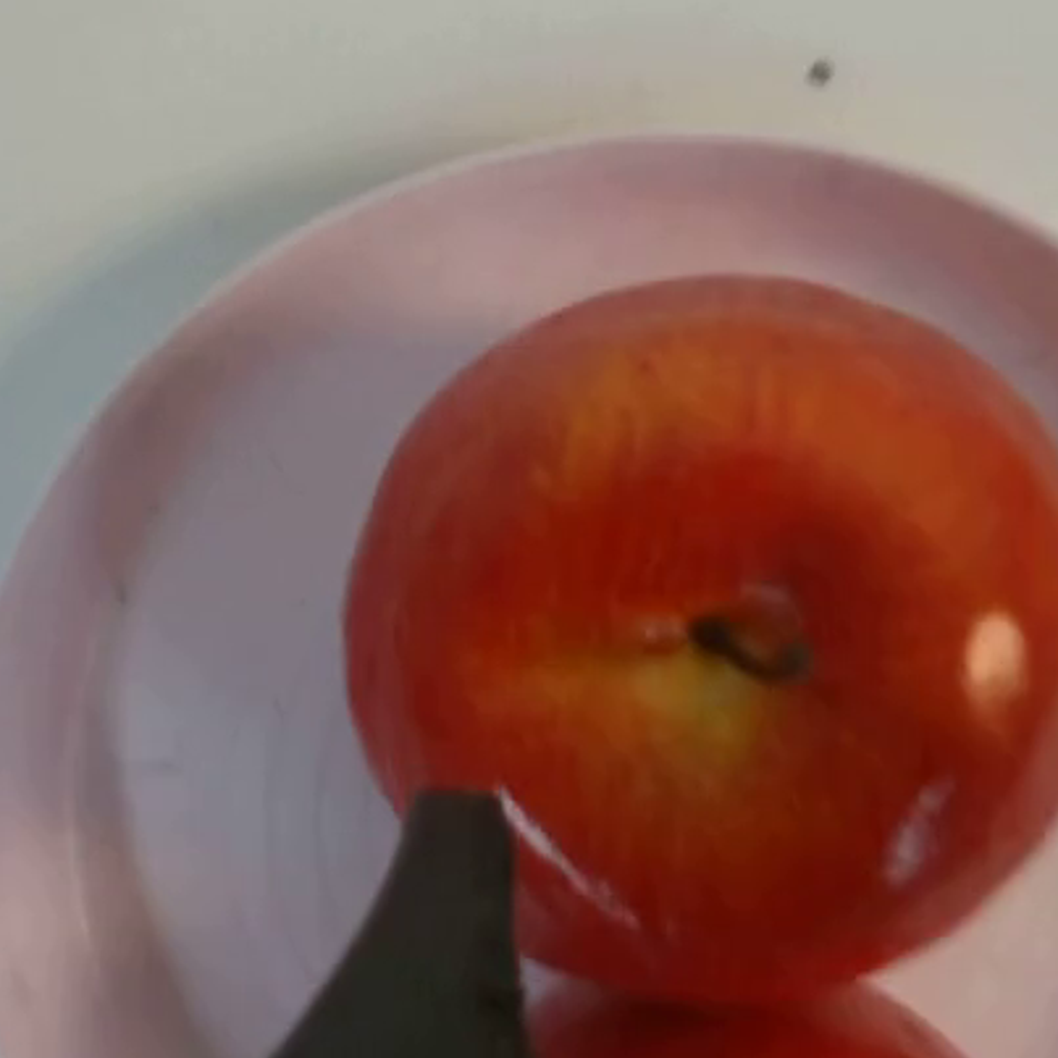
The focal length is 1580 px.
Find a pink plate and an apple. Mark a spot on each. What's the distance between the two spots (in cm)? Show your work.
Pink plate: pixel (174, 833), depth ≈ 23.6 cm
Apple: pixel (728, 578), depth ≈ 14.9 cm
Difference in the image plane ≈ 7.4 cm
Depth difference = 23.6 - 14.9 = 8.7 cm
Total distance = √(difference in the image plane² + depth difference²) = √(7.4² + 8.7²) = 11.4 cm
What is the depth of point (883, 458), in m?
0.15
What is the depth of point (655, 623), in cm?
15.0
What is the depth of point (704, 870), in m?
0.15
